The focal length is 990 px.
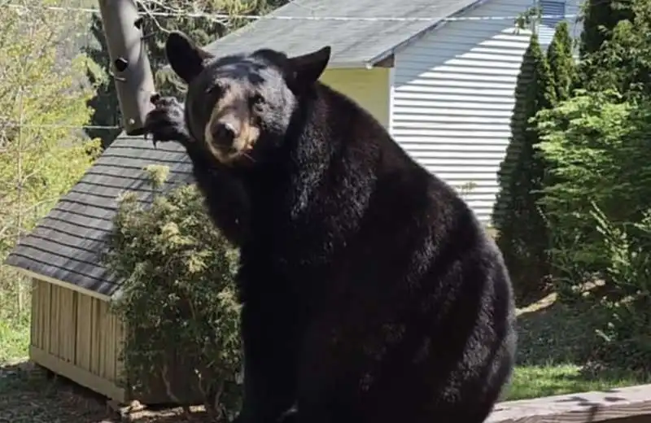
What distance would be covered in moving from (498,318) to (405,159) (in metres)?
0.37

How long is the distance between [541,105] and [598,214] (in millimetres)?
3238

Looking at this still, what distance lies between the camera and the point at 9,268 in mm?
11555

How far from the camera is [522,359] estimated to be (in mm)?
8438

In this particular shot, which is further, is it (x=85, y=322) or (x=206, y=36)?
(x=206, y=36)

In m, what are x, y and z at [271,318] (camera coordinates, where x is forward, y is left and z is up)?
(1.90, 0.10, -0.21)

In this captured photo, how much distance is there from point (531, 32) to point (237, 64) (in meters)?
11.5

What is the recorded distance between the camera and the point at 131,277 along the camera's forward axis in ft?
22.3

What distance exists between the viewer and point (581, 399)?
7.70ft

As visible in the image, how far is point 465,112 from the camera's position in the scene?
12938 millimetres

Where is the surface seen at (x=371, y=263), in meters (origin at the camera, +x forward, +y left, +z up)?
(1.84, -0.09, -0.10)

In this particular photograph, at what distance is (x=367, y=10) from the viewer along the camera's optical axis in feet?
45.5

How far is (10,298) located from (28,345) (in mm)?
1623

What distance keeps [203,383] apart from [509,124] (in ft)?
24.0

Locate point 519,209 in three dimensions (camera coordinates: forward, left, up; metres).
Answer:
(12.20, -2.39, 0.03)

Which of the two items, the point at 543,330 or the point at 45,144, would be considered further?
the point at 45,144

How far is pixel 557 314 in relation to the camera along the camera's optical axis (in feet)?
33.4

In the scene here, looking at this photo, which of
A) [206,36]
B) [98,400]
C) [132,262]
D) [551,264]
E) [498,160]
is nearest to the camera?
[132,262]

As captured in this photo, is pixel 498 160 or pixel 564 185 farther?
pixel 498 160

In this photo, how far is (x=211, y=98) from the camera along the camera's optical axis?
1.78 metres

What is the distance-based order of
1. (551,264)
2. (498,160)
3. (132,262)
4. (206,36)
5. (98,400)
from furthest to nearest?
(206,36) → (498,160) → (551,264) → (98,400) → (132,262)

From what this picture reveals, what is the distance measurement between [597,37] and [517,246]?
8.62 feet

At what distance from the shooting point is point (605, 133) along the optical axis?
31.6 feet
